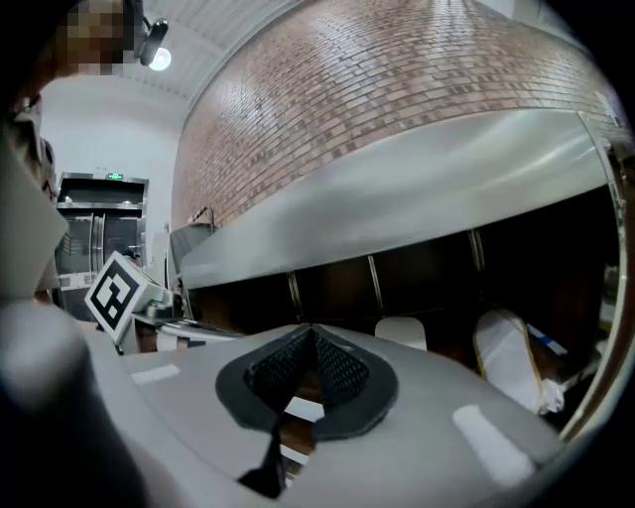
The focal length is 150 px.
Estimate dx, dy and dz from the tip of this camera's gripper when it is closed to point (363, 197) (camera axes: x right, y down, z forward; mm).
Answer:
(42, -91, -5)

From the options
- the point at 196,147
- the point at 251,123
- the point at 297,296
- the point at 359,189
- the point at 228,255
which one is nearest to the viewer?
the point at 359,189

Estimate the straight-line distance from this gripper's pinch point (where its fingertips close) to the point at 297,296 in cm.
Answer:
58.7

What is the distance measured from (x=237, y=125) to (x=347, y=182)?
1607mm

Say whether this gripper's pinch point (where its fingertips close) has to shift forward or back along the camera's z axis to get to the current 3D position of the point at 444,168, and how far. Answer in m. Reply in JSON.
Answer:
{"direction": "back", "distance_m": 0.033}

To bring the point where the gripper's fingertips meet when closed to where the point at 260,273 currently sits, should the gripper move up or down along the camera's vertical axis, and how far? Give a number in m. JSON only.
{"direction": "up", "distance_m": 0.029}

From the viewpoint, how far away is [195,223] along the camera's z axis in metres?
0.790

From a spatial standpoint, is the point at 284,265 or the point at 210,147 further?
the point at 210,147

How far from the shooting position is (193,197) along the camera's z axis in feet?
4.980

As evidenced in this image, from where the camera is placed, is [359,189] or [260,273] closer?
[359,189]

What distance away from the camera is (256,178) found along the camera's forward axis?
906 mm

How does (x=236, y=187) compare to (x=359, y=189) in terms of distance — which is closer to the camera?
(x=359, y=189)

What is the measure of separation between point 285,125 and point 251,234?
0.991 meters

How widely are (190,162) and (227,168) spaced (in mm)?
1453

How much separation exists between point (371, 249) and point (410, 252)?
43.3cm

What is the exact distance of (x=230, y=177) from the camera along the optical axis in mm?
1066

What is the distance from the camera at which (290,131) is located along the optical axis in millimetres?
756

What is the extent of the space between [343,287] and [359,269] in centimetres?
9.6

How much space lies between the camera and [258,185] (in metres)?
0.897

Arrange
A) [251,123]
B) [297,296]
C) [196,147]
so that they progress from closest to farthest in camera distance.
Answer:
[297,296] < [251,123] < [196,147]

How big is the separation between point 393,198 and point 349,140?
0.702 m

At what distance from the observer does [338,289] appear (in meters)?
0.571

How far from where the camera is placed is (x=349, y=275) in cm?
54.6

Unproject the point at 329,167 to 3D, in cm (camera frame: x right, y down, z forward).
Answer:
(1.2, -6.7, 11.1)

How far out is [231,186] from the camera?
1.059 m

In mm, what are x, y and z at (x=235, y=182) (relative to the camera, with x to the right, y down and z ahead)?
(-612, -537, 1028)

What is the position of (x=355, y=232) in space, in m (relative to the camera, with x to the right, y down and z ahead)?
(0.030, -0.013, 0.106)
